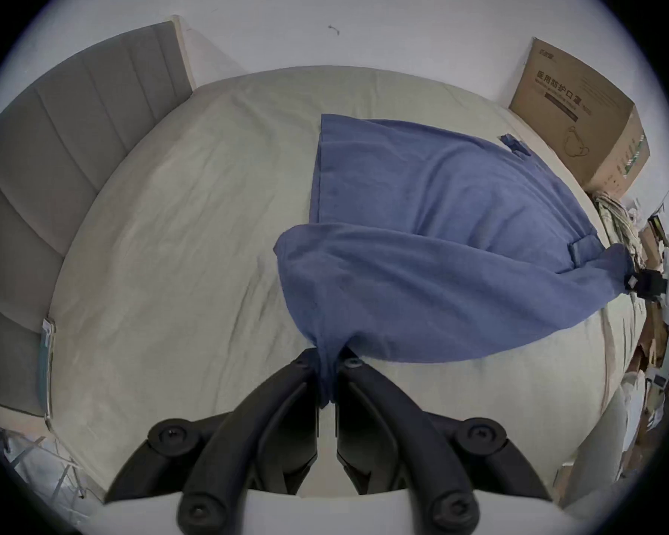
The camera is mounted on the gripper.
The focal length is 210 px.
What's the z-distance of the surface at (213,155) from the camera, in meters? Roughly 0.264 m
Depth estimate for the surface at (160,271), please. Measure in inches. Roughly 6.9 in
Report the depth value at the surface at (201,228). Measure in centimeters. Roughly 20.1 cm
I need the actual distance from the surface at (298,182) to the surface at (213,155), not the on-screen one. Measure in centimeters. Roughly 16.5 cm
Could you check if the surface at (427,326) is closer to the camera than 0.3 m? Yes
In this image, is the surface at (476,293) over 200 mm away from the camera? No
